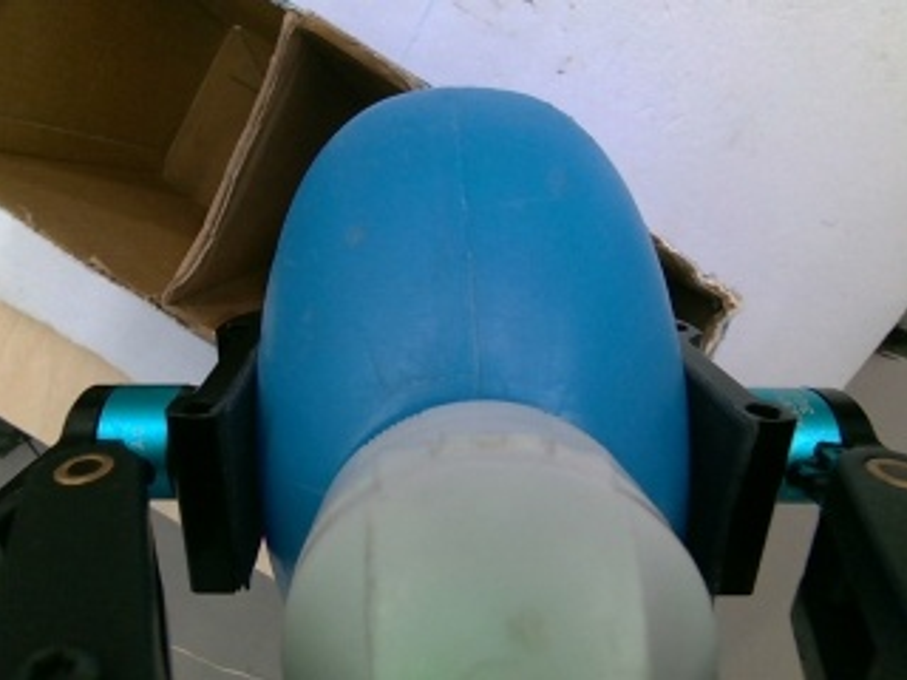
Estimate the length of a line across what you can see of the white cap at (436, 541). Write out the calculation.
True span ≈ 3.4 cm
Edge pixels: (307, 541), (675, 541)
Span in the image = 675 - 307 = 368 px
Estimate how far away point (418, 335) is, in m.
0.08
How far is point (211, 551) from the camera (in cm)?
8.5
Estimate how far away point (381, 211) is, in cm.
8.6
